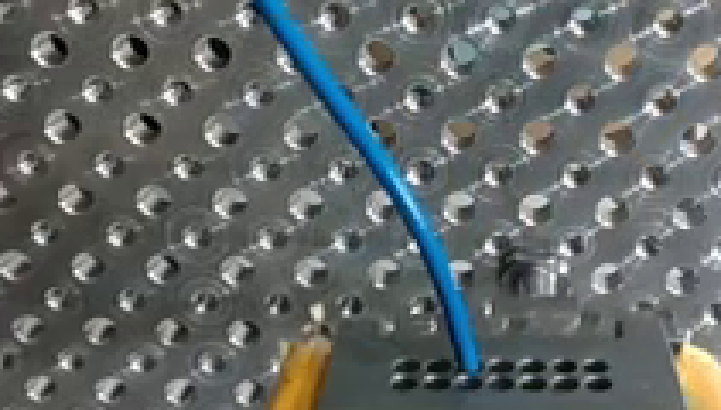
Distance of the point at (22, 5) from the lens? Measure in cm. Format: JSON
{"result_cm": 26.3}
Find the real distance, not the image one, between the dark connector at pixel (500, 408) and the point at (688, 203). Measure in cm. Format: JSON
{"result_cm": 17.0}
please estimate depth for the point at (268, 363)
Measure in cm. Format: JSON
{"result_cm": 29.9}
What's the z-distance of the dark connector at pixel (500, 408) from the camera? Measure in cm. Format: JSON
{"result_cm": 11.0}
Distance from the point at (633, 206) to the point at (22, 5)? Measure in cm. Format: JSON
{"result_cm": 15.9}
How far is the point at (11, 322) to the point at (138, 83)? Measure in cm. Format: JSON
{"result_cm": 8.4}
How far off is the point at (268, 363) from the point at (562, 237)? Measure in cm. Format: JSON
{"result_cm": 9.3}
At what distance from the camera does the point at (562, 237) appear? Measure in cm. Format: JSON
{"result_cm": 26.9}
